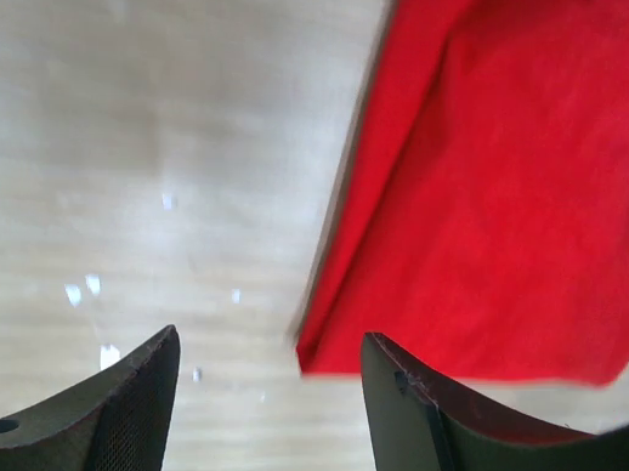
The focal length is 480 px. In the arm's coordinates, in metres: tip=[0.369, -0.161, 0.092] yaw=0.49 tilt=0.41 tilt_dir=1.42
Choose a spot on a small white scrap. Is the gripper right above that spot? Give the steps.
Small white scrap: at (73, 291)
Where the gripper would land: (231, 228)
Gap right in the picture: about -0.072 m
Gap up in the picture: about -0.023 m
Picture right, in the arm's axes = (cos(yaw), sin(yaw)) = (cos(0.49), sin(0.49)) = (0.882, 0.471)
Picture up, in the arm's axes = (-sin(yaw), cos(yaw)) = (-0.471, 0.882)
Move = gap right * picture right + gap up * picture up = -0.072 * (0.882, 0.471) + (-0.023) * (-0.471, 0.882) = (-0.053, -0.054) m
New position = tip + move = (0.369, -0.161) + (-0.053, -0.054) = (0.316, -0.215) m
Length of the move = sqrt((-0.053)^2 + (-0.054)^2) = 0.076 m
Lined up (within 0.02 m)? 0.076 >= 0.02, so no
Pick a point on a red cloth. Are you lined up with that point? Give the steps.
Red cloth: at (503, 243)
Where the gripper would land: (231, 228)
Gap right in the picture: about 0.139 m
Gap up in the picture: about -0.018 m
Picture right, in the arm's axes = (cos(yaw), sin(yaw)) = (cos(0.49), sin(0.49)) = (0.882, 0.471)
Picture up, in the arm's axes = (-sin(yaw), cos(yaw)) = (-0.471, 0.882)
Move = gap right * picture right + gap up * picture up = 0.139 * (0.882, 0.471) + (-0.018) * (-0.471, 0.882) = (0.131, 0.050) m
New position = tip + move = (0.369, -0.161) + (0.131, 0.050) = (0.500, -0.111) m
Length of the move = sqrt(0.131^2 + 0.050^2) = 0.140 m
Lined up (within 0.02 m)? 0.140 >= 0.02, so no
